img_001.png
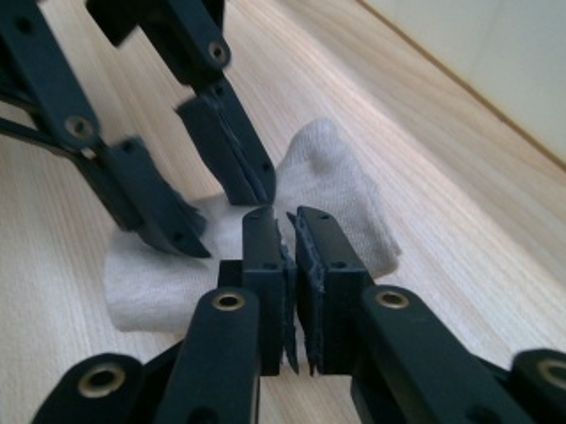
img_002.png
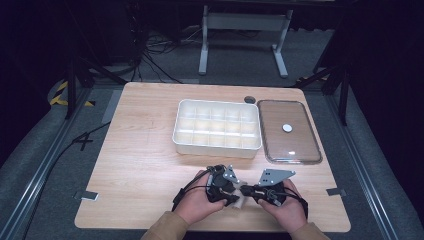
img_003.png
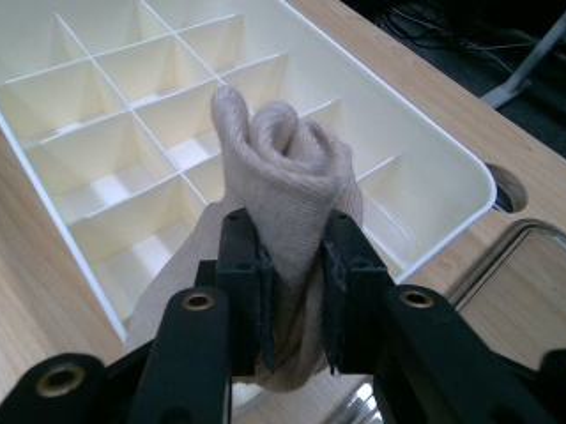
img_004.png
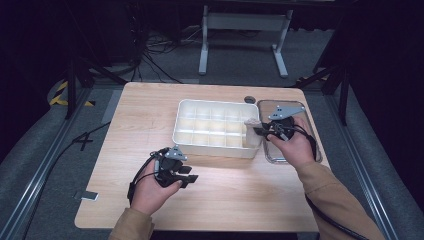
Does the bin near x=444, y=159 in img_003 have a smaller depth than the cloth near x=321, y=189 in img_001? no
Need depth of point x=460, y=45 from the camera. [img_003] 74.0 inches
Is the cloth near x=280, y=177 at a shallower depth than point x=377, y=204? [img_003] yes
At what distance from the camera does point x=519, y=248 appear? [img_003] 11.2 inches
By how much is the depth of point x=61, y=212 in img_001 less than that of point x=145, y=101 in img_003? 5.3 inches
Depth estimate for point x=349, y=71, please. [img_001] 8.1 inches
